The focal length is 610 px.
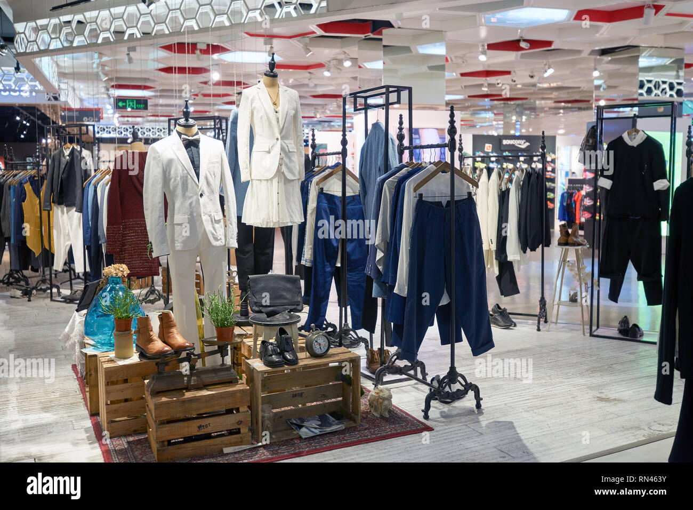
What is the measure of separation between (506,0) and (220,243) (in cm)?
440

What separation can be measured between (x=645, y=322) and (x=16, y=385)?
231 inches

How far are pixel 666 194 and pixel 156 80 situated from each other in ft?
32.3

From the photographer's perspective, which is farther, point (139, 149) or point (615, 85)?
point (615, 85)

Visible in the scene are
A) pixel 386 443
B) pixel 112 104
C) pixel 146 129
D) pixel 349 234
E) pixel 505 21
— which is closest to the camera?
pixel 386 443

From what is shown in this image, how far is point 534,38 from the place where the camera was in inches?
336

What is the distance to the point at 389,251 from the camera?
3.90 metres

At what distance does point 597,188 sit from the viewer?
615 cm

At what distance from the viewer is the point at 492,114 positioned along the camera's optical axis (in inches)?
763

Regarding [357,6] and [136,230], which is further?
[357,6]

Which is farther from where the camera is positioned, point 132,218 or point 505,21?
point 505,21

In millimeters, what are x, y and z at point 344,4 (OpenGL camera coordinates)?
(-19, 2603, -6281)

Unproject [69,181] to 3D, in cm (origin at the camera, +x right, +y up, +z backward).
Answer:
(-319, 85, -695)

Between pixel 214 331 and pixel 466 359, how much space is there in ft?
7.10

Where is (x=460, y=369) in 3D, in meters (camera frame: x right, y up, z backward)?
(0.91, -0.91, -4.82)

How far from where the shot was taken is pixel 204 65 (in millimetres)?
9578

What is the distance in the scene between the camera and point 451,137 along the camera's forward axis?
3801 millimetres

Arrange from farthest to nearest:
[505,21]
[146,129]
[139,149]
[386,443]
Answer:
[146,129], [505,21], [139,149], [386,443]

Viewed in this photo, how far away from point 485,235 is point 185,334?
3.68 m

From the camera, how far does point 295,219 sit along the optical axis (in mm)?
4547

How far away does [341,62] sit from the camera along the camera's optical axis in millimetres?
10508

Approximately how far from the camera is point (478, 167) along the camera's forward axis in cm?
714

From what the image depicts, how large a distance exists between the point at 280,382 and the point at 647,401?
2.47m
